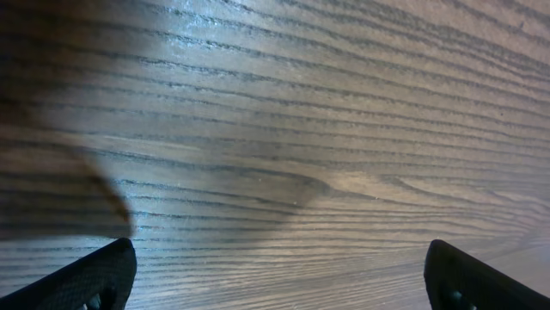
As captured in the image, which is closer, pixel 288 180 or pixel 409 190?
pixel 288 180

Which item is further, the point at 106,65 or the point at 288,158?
the point at 288,158

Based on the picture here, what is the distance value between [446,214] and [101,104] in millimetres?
233

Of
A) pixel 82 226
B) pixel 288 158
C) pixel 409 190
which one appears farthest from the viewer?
pixel 409 190

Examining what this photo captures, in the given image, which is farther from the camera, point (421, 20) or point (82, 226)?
point (421, 20)

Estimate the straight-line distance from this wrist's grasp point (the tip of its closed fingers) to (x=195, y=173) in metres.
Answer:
0.040

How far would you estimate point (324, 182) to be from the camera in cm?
13.4

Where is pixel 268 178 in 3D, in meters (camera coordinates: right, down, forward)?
(-0.003, 0.010, 0.117)

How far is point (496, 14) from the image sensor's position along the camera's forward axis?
13.8 cm

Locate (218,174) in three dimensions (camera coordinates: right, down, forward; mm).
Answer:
(-22, 7, 105)

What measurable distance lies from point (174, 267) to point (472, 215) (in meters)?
0.243

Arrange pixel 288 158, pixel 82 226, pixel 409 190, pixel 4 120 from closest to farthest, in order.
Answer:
pixel 4 120, pixel 82 226, pixel 288 158, pixel 409 190

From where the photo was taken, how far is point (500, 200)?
252 millimetres

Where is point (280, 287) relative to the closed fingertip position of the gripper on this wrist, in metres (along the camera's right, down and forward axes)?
(0.003, 0.039, 0.060)

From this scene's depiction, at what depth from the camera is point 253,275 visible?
14.0cm

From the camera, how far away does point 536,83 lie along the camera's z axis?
0.189m

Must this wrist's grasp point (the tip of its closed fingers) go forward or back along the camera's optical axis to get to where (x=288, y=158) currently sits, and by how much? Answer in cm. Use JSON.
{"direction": "forward", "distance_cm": 2.2}

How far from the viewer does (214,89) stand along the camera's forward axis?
0.091 meters

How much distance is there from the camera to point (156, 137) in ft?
0.292

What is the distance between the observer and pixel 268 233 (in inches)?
5.19

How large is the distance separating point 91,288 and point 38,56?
0.062 meters

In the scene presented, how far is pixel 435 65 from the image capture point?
13.4cm

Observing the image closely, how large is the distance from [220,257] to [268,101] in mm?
73

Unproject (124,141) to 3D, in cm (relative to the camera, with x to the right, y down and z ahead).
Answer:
(-4.7, -0.4, 8.5)

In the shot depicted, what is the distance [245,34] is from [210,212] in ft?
0.220

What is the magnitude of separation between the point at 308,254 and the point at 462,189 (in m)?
0.136

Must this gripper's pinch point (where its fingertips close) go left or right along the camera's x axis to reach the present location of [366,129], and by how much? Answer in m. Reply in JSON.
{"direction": "right", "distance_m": 0.043}
